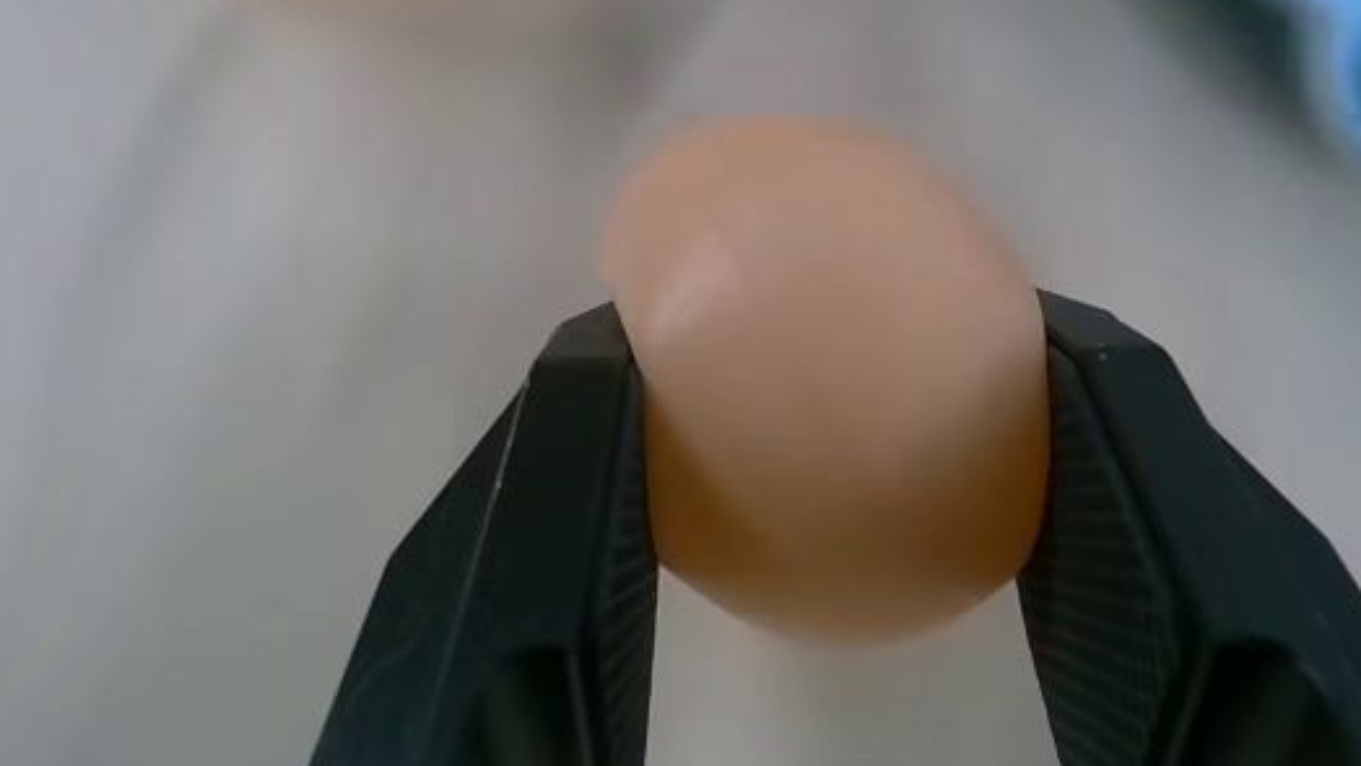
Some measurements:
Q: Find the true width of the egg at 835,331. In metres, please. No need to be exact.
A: 0.03 metres
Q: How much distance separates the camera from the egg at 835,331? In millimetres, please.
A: 75 millimetres
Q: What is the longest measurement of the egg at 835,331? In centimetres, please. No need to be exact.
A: 4 centimetres
